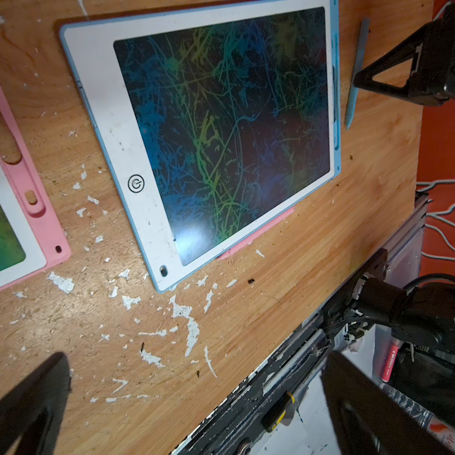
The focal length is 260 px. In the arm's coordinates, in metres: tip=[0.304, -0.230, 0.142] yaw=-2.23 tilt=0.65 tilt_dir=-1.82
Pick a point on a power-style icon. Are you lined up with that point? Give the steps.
Power-style icon: at (135, 184)
Going straight down, the gripper lands at: (104, 261)
Offset right in the image ≈ 0.026 m
Offset up in the image ≈ 0.053 m
Image right, in the arm's axes = (cos(yaw), sin(yaw)) = (cos(-2.23), sin(-2.23)) = (-0.612, -0.790)
Image up, in the arm's axes = (-sin(yaw), cos(yaw)) = (0.790, -0.612)
Move = offset right × image right + offset up × image up = 0.026 × (-0.612, -0.790) + 0.053 × (0.790, -0.612) = (0.026, -0.053) m
Target = tip + move = (0.304, -0.230) + (0.026, -0.053) = (0.330, -0.283) m
Distance to move = √(0.026² + (-0.053)²) = 0.059 m
Lined up (within 0.02 m)? 0.059 ≥ 0.02, so no
